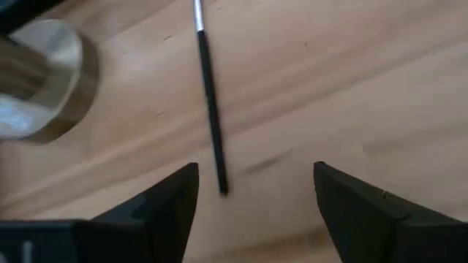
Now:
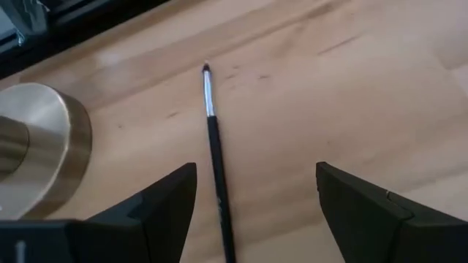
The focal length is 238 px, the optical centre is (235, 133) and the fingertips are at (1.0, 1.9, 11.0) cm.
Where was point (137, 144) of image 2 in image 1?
[138, 65]
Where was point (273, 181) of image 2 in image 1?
[255, 80]
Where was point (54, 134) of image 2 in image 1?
[68, 64]
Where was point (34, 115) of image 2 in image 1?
[52, 48]
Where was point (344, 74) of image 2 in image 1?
out of view
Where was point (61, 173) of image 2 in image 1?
[73, 96]
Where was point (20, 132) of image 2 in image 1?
[40, 62]
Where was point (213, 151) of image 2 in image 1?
[202, 61]
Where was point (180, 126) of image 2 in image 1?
[175, 44]
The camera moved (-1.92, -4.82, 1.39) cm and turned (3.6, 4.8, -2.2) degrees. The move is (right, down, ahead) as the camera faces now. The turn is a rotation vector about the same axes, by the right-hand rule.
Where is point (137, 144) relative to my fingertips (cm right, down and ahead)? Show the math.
Same point in image 1: (138, 65)
Lens distortion: small
With the camera's turn undone = (138, 65) rotated by (-3.6, -4.8, 2.2) degrees = (118, 75)
Disparity in y = 75 - 144 = -69 px
Pixels from centre = 75 - 133 = -58 px
Depth = (focal length · move down - pixels from centre · move ahead) / disparity = (238 · (-4.82) - (-58) · 1.39) / (-69) = (-1147.16 - (-80.62)) / (-69) = -1066.54 / (-69) = 15.5 cm
Right of the camera = (x - centre x) · depth / focal length = (137 - 235) · 15.5 / 238 = -6.4 cm
Down from the camera = (y - centre y) · depth / focal length = (144 - 133) · 15.5 / 238 = 0.7 cm
Offset = (right, down, depth) - fingertips = (-6.4, 0.7, 15.5) - (1.0, 1.9, 11.0) = (-7.4, -1.2, 4.5) cm
Between the fingers? no
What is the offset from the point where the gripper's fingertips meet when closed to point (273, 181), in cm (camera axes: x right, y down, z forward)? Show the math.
Same point in image 1: (255, 80)
Lens distortion: small
With the camera's turn undone = (255, 80) rotated by (-3.6, -4.8, 2.2) degrees = (237, 96)
Disparity in y = 96 - 181 = -85 px
Pixels from centre = 96 - 133 = -37 px
Depth = (focal length · move down - pixels from centre · move ahead) / disparity = (238 · (-4.82) - (-37) · 1.39) / (-85) = (-1147.16 - (-51.43)) / (-85) = -1095.73 / (-85) = 12.9 cm
Right of the camera = (x - centre x) · depth / focal length = (273 - 235) · 12.9 / 238 = 2.1 cm
Down from the camera = (y - centre y) · depth / focal length = (181 - 133) · 12.9 / 238 = 2.6 cm
Offset = (right, down, depth) - fingertips = (2.1, 2.6, 12.9) - (1.0, 1.9, 11.0) = (1.1, 0.7, 1.9) cm
Between the fingers? no
